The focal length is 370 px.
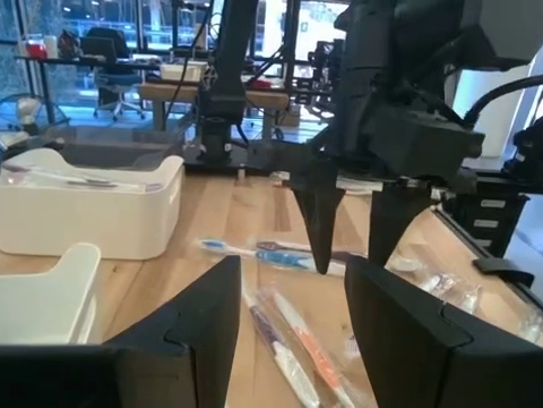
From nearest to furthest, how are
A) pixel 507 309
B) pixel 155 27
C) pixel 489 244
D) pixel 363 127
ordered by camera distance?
pixel 363 127 < pixel 507 309 < pixel 489 244 < pixel 155 27

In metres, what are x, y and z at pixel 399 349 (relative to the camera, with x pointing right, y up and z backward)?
(0.026, -0.029, -0.074)

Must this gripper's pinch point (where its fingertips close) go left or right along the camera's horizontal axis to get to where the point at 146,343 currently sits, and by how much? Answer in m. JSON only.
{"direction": "left", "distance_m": 0.028}

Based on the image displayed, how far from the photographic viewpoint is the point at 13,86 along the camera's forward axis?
405.0 centimetres

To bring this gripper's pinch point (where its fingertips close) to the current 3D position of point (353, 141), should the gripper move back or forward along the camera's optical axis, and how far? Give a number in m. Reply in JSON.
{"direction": "forward", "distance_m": 0.155}

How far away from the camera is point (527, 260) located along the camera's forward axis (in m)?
2.214

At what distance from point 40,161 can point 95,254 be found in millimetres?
270

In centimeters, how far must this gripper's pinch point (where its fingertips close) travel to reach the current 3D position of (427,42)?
19.3

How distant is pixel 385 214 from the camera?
1.009 feet

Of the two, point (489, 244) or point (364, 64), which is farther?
point (489, 244)

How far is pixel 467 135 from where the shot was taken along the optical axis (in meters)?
0.217

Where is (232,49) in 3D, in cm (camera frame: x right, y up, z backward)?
(-6.0, 23.7, -56.2)

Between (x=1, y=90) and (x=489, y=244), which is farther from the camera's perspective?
(x=1, y=90)

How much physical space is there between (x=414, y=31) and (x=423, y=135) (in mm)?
74

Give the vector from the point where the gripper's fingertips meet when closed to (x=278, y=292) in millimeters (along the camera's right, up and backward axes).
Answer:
(-1, -67, -250)

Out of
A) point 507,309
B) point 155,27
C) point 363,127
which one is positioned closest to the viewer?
point 363,127

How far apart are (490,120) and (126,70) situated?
3678mm

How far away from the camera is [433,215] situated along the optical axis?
0.567 metres

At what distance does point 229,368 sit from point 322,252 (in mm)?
206

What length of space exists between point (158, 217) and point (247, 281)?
114mm

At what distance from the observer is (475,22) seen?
0.194 metres

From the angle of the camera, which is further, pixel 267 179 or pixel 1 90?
pixel 1 90

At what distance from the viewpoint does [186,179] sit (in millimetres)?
639

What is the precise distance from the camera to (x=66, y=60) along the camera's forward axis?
11.653 ft

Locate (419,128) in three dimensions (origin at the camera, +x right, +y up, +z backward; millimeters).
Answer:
(86, 44, -214)

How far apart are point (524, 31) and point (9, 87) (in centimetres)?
508.6

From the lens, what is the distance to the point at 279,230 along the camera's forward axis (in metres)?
0.484
